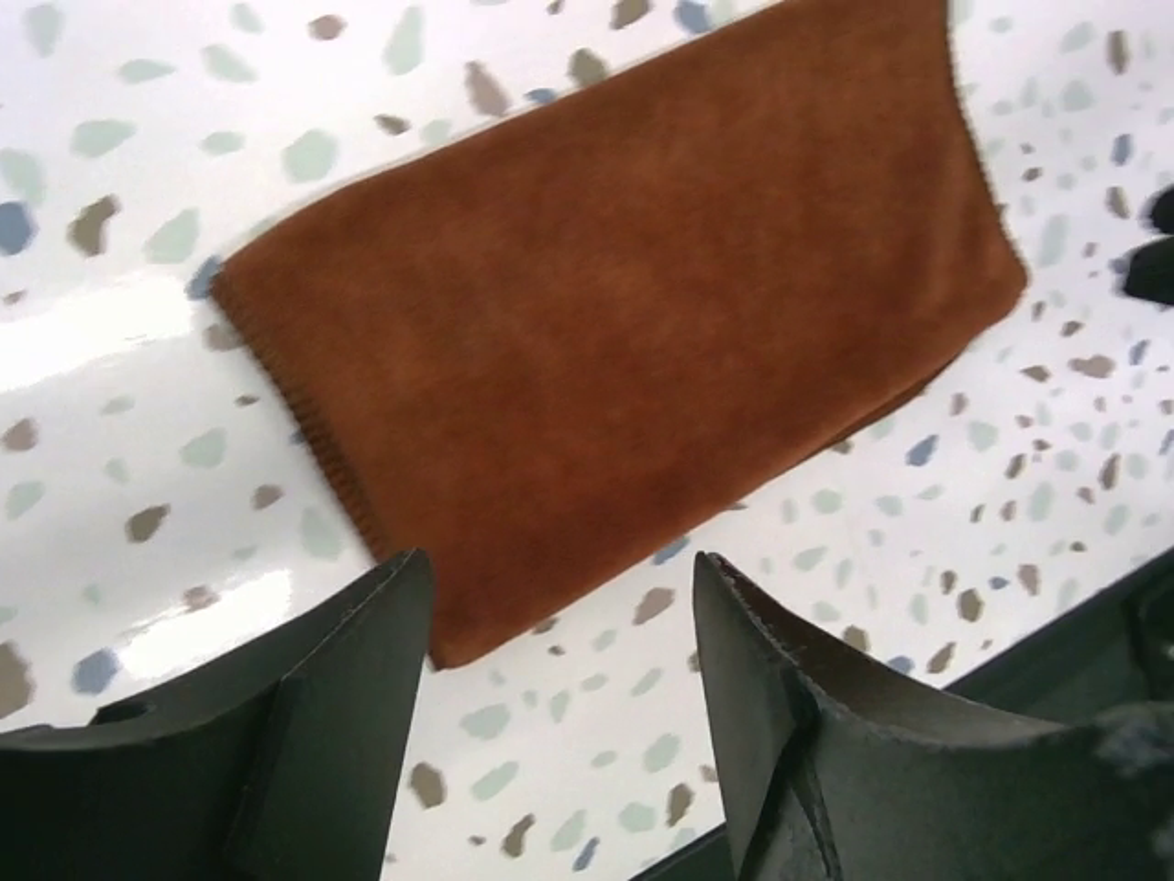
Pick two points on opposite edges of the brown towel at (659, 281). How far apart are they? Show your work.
Real size: about 16.3 cm
Edges: (553, 104), (775, 474)
Apparent size = sqrt((775 - 553)^2 + (474 - 104)^2) = 431 px
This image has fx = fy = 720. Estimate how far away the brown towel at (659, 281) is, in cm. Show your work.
Depth = focal length * real size / apparent size = 720 * 16.3 / 431 = 27.2 cm
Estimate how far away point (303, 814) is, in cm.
8.1
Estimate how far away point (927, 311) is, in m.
0.310
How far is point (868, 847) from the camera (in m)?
0.059
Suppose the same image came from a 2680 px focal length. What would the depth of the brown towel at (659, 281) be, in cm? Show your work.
Depth = focal length * real size / apparent size = 2680 * 16.3 / 431 = 101.4 cm
